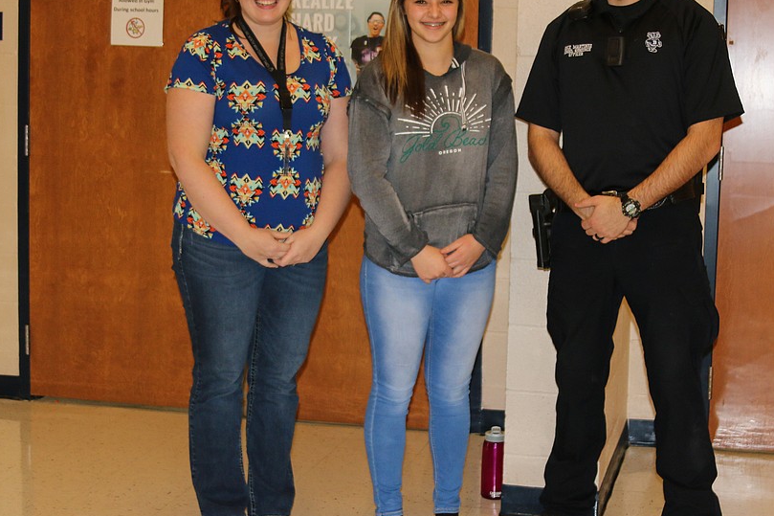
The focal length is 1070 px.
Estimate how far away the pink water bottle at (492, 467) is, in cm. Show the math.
Opposite edges: (493, 426), (490, 499)
Actual size ≈ 23.4 cm
Size in the image = √((493 - 490)² + (499 - 426)²) = 73 px
Distance = focal length × actual size / size in the image = 1070 × 23.4 / 73 = 343.0 cm
